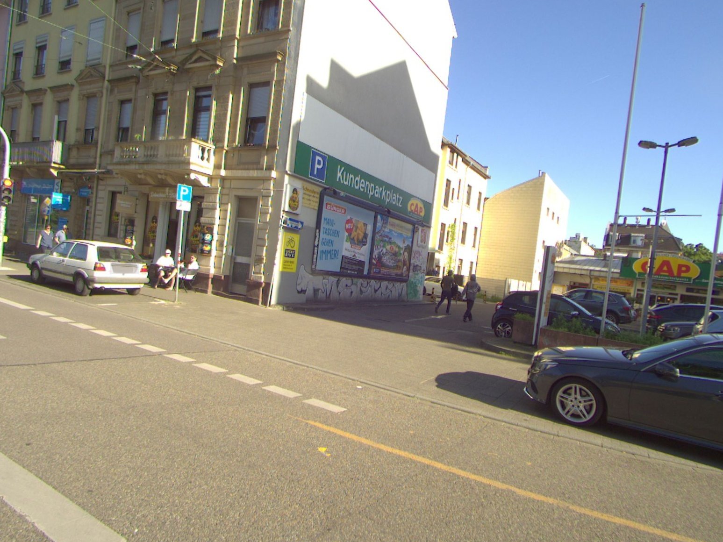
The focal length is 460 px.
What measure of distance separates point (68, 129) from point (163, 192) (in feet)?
27.1

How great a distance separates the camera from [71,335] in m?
7.62

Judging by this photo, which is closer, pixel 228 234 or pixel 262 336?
pixel 262 336

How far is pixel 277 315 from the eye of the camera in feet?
42.5

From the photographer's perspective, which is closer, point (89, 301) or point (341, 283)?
point (89, 301)

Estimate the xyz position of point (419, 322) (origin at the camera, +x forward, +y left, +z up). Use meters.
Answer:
(15.98, -2.03, -1.71)

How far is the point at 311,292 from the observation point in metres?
16.2

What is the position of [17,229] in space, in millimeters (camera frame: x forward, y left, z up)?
(23487, 17263, 1979)

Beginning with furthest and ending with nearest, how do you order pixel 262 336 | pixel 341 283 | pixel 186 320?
pixel 341 283
pixel 186 320
pixel 262 336

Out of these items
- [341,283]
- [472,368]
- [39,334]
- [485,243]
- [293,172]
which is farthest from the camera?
[485,243]

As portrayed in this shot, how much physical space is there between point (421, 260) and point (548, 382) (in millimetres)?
17551

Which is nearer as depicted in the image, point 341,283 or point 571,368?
point 571,368

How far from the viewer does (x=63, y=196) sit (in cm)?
2073

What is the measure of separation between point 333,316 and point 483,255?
35.4 metres

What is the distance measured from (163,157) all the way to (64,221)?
28.0 ft

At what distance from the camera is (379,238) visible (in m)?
19.8

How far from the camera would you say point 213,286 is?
15.8 m

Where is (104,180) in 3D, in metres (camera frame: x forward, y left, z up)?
(19.65, 10.80, 3.65)

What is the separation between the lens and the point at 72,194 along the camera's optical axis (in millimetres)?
20932

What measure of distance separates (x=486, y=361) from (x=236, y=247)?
9.52 meters

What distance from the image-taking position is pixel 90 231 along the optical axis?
19.9 m

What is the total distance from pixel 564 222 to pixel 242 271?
48.2 m

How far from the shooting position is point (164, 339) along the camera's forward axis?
8.36 meters
